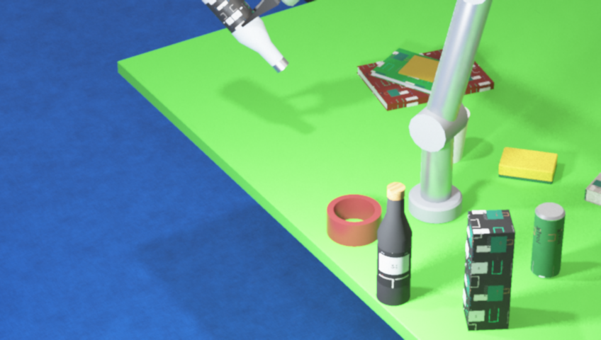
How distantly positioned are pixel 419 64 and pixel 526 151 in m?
0.383

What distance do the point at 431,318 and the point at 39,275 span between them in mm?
1757

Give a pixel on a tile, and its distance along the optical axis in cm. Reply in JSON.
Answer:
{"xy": [421, 69], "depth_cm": 384.4}

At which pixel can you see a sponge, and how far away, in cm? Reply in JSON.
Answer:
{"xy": [528, 166], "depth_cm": 353.9}

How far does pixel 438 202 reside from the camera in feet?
11.236

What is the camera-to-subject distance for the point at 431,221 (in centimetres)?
342.5

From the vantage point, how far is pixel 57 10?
19.269 ft

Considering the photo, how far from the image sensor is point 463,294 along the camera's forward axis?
3200 millimetres

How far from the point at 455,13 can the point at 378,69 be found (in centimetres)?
66.5

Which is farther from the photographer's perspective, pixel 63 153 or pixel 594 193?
pixel 63 153

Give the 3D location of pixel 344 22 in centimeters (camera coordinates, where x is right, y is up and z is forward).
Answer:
(9.6, 32.5, 406.9)

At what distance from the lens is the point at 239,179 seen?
3.580m

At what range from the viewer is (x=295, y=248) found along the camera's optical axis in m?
4.801

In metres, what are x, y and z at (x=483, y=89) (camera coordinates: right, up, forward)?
(0.378, 0.166, 3.822)

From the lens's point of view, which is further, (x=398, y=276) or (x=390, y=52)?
(x=390, y=52)

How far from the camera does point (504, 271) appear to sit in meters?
3.101

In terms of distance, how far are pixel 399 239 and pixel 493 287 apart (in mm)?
179

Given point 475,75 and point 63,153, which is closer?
point 475,75

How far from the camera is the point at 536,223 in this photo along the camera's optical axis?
323.6cm
